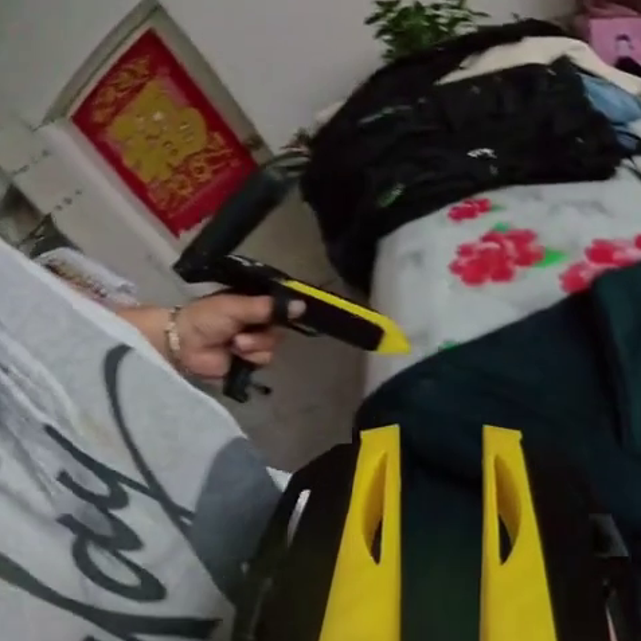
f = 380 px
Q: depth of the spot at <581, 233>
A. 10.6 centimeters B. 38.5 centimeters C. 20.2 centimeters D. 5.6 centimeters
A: B. 38.5 centimeters
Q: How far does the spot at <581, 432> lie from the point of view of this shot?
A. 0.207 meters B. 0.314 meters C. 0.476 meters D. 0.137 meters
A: A. 0.207 meters
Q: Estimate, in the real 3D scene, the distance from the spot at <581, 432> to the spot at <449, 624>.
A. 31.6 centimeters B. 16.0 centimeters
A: B. 16.0 centimeters
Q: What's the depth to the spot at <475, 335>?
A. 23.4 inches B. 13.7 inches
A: B. 13.7 inches
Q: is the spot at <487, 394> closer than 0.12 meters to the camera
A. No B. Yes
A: A. No
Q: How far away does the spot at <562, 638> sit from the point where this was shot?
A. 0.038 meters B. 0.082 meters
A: A. 0.038 meters
